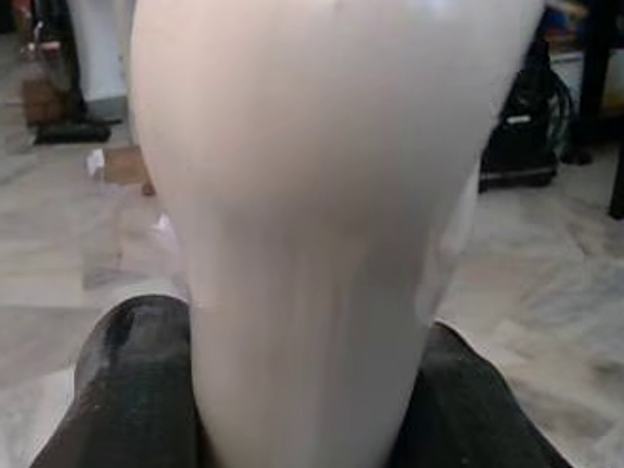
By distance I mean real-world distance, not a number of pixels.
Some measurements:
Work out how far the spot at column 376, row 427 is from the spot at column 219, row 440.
approximately 0.6 inches

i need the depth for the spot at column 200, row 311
approximately 2.7 inches

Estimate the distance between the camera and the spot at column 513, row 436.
approximately 2.7 inches

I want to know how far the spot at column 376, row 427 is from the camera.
approximately 2.8 inches

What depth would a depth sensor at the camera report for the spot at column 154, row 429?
approximately 2.6 inches

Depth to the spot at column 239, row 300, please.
approximately 2.5 inches

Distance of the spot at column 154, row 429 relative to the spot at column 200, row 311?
approximately 0.4 inches

